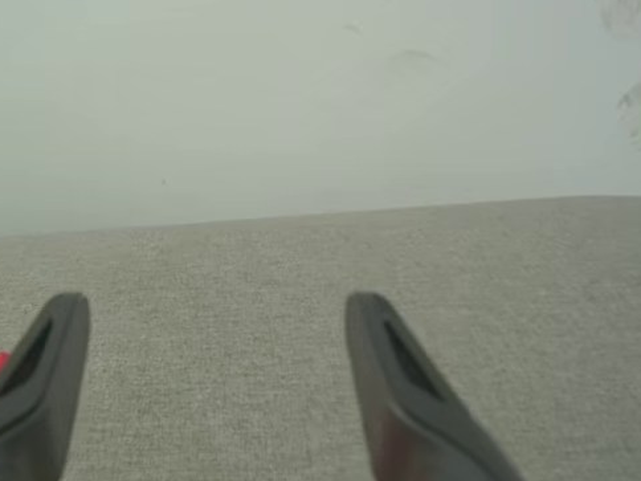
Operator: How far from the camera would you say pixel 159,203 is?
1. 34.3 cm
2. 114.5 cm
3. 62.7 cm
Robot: 3
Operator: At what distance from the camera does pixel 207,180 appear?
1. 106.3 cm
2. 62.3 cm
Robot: 2
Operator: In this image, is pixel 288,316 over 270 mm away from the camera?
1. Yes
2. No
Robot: 1
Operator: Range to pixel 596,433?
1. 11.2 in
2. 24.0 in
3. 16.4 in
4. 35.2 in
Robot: 1
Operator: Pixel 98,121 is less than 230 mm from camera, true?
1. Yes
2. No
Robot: 2
